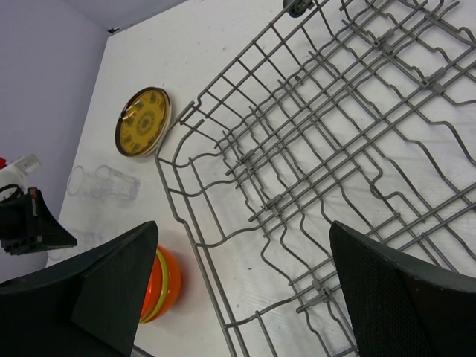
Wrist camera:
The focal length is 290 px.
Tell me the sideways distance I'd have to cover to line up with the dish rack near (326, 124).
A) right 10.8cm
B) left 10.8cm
A) right 10.8cm
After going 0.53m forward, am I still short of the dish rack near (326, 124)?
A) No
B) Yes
A) No
